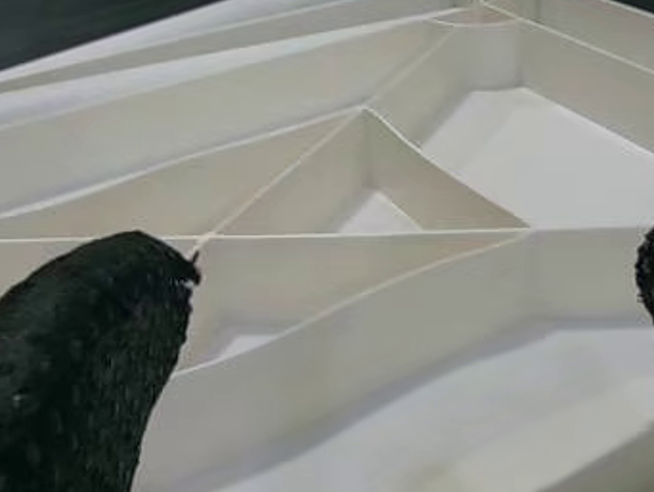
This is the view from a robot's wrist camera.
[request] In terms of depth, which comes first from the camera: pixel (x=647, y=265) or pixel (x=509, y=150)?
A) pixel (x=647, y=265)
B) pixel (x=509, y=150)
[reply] A
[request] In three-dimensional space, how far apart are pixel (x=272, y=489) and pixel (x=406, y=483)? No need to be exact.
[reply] 0.03 metres
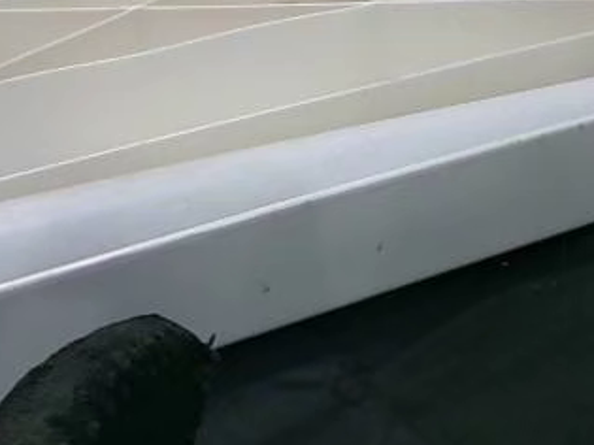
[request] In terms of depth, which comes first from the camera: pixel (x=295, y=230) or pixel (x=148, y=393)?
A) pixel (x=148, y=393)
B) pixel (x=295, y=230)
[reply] A
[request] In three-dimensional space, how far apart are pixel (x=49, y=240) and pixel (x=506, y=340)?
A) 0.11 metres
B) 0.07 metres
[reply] A
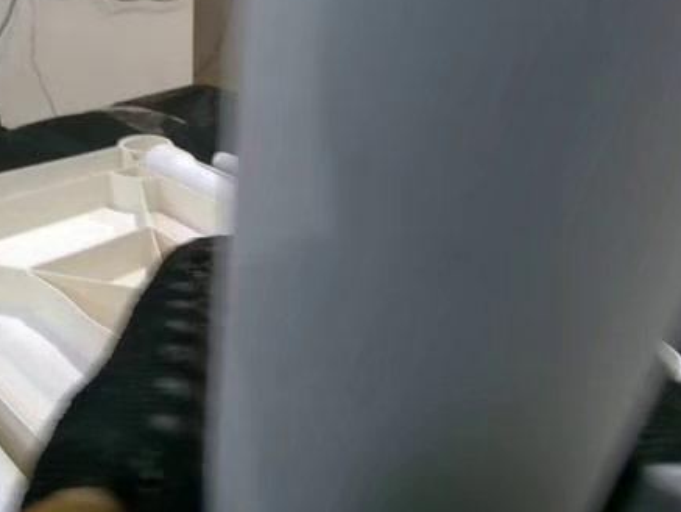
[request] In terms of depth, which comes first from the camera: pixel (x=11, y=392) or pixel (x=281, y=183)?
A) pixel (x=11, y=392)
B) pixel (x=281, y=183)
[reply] B
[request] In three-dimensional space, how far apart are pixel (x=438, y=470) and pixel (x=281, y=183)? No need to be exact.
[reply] 0.03 metres
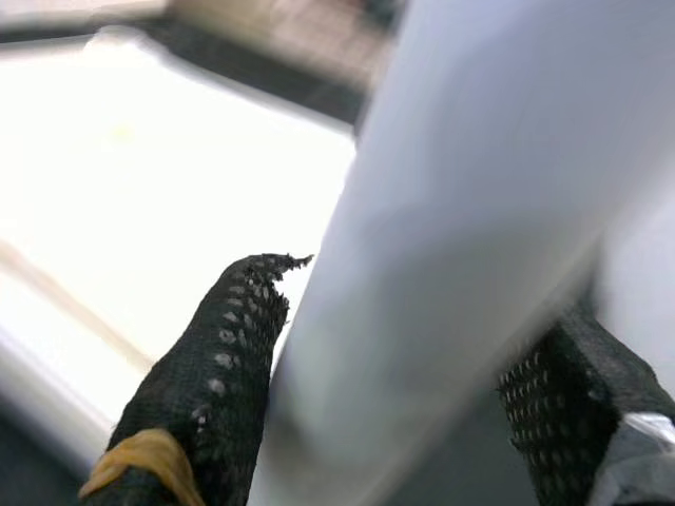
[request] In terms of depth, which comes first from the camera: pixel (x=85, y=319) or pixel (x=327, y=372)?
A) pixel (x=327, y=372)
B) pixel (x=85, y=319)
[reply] A
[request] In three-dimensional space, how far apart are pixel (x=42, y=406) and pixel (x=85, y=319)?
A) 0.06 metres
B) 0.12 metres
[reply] A
